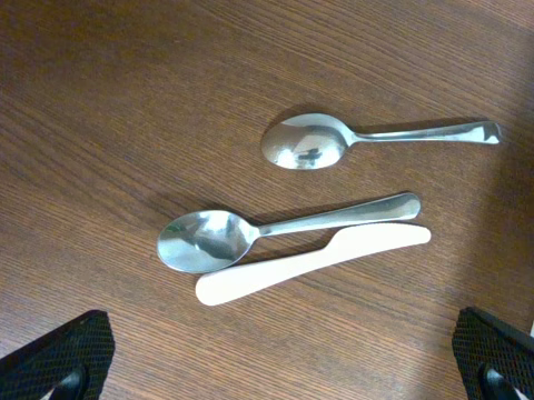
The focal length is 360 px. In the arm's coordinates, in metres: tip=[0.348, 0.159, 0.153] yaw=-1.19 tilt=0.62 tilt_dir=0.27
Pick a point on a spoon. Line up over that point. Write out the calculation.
Spoon: at (207, 239)
Going straight down, the gripper lands at: (266, 285)
Offset right in the picture ≈ -0.040 m
Offset up in the picture ≈ 0.031 m
Picture right, in the arm's axes = (cos(yaw), sin(yaw)) = (cos(-1.19), sin(-1.19)) = (0.372, -0.928)
Picture up, in the arm's axes = (-sin(yaw), cos(yaw)) = (0.928, 0.372)
Move = offset right × picture right + offset up × picture up = -0.040 × (0.372, -0.928) + 0.031 × (0.928, 0.372) = (0.014, 0.049) m
New position = tip + move = (0.348, 0.159) + (0.014, 0.049) = (0.362, 0.208) m
Length of the move = √(0.014² + 0.049²) = 0.051 m
Lined up before moving (within 0.02 m)? 0.051 ≥ 0.02, so no
